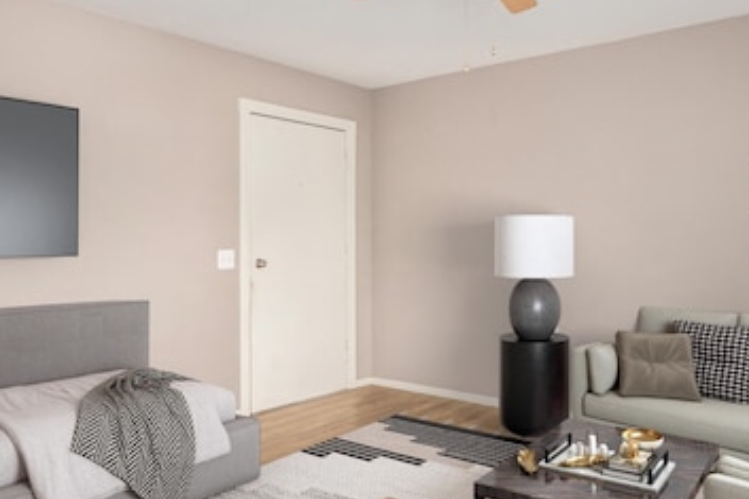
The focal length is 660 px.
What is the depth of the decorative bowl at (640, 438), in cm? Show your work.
Edge pixels: (621, 437), (664, 441)
Actual size ≈ 16.7 cm
Size in the image = √((664 − 621)² + (441 − 437)²) = 43 px
Distance from the camera = focal length × actual size ÷ size in the image = 660 × 16.7 ÷ 43 = 256.3 cm
